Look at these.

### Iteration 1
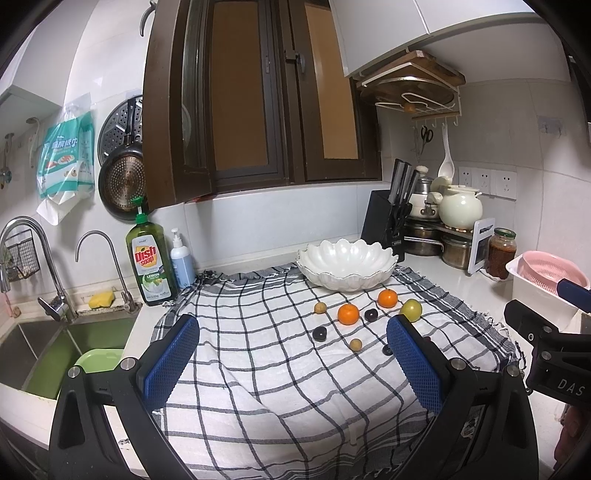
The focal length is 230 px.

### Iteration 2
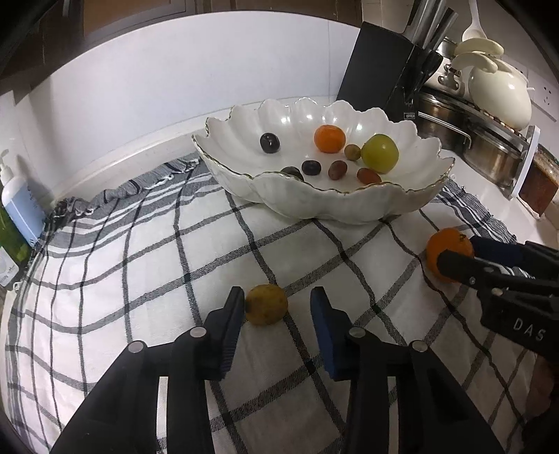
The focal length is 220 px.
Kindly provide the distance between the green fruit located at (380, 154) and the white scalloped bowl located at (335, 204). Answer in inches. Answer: 5.5 in
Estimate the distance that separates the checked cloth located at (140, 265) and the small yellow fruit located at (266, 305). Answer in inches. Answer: 5.1 in
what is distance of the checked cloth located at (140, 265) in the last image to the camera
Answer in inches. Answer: 6.6 in
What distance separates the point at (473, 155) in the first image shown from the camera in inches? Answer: 22.5 in
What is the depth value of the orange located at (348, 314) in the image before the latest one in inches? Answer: 16.9 in
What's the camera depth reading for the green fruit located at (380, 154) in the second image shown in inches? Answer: 8.5 in
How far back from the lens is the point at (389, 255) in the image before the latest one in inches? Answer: 24.6 in
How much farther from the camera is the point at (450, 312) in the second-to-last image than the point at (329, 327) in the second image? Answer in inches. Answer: 13.0 in
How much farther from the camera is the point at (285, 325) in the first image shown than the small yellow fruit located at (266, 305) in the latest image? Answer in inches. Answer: 13.0 in
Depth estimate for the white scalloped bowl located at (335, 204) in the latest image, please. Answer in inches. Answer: 5.3 in
